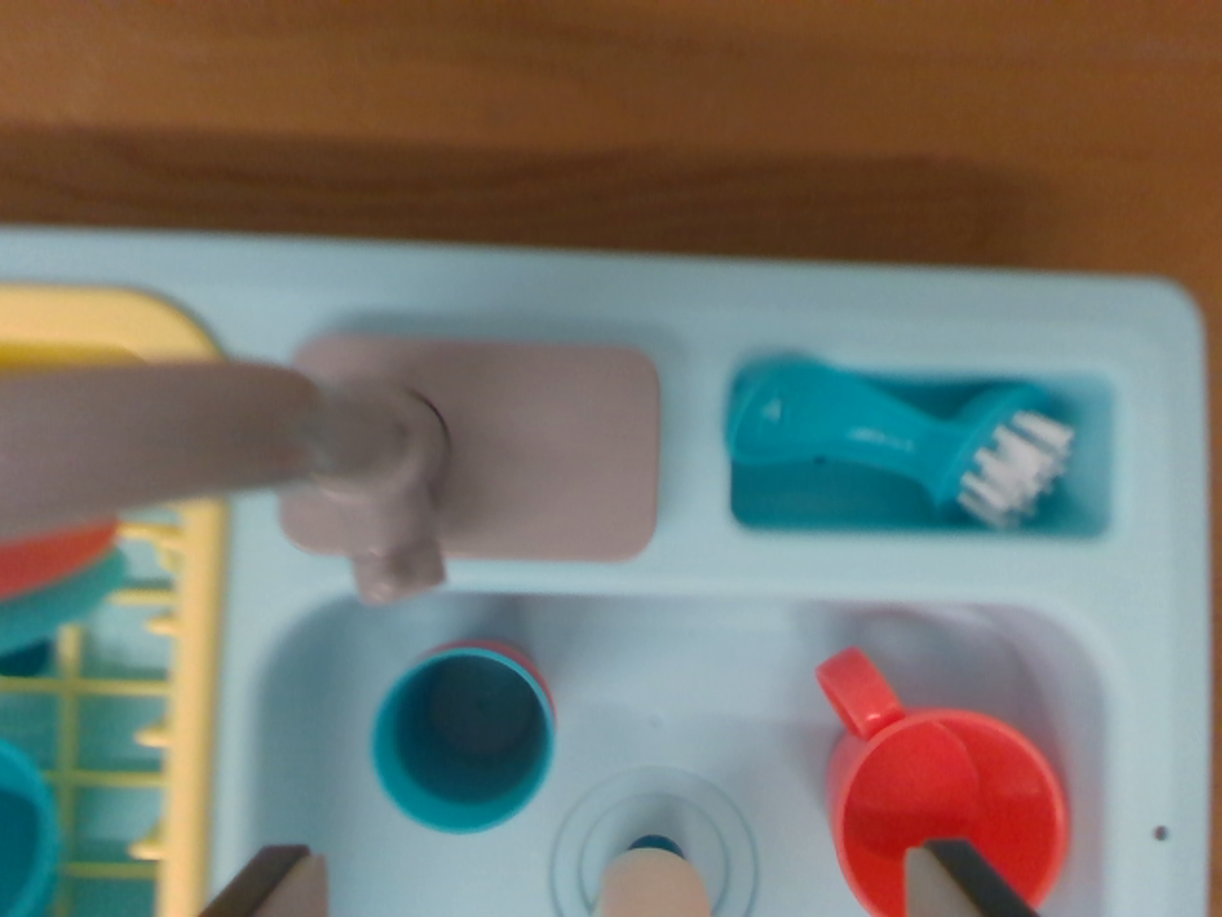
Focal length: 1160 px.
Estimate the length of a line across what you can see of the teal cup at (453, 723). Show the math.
Actual size ≈ 4.1 cm
Edges: (405, 675), (529, 799)
Size in pixels = sqrt((529 - 405)^2 + (799 - 675)^2) = 175 px
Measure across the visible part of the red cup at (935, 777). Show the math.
Actual size ≈ 5.5 cm
Edges: (828, 786), (1051, 769)
Size in pixels = sqrt((1051 - 828)^2 + (786 - 769)^2) = 224 px
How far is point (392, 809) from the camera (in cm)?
33.2
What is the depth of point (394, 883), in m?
0.333
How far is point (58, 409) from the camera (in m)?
0.115
